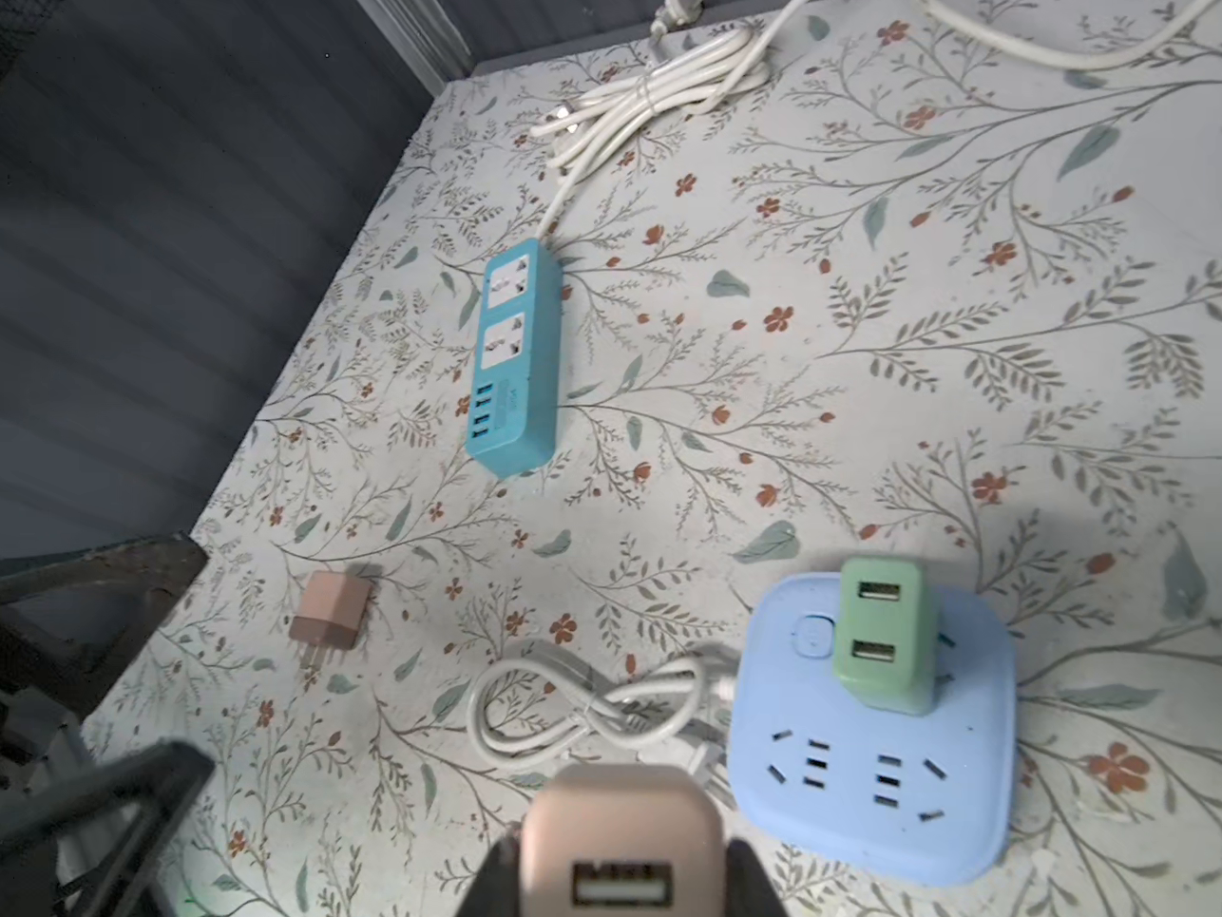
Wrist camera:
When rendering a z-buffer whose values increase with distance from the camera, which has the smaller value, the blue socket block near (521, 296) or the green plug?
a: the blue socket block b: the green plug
b
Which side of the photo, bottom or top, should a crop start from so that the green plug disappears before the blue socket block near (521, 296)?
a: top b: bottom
b
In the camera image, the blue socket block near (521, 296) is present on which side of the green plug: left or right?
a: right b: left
b
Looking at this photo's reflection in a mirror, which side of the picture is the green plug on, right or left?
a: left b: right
a
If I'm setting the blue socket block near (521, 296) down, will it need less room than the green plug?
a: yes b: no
b
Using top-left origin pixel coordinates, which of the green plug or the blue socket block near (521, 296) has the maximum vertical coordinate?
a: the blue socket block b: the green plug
b
